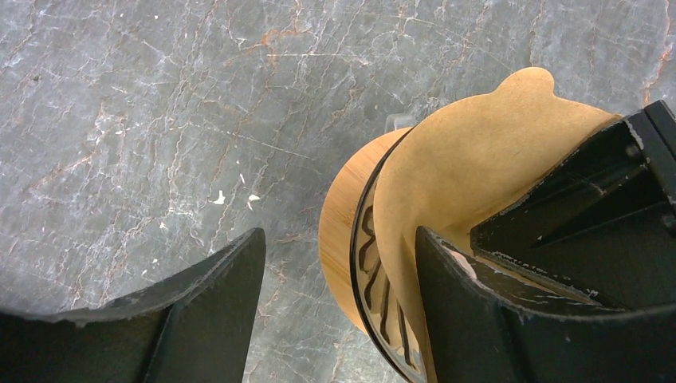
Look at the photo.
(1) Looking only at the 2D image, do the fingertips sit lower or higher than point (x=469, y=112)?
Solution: The fingertips are lower in the 2D image.
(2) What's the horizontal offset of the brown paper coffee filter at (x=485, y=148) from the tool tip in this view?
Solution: For the brown paper coffee filter at (x=485, y=148): 5.3 cm right.
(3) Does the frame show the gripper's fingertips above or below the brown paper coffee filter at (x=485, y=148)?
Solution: In the frame, the gripper's fingertips are below the brown paper coffee filter at (x=485, y=148).
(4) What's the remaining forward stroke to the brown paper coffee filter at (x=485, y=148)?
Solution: Looks like 1.0 cm.
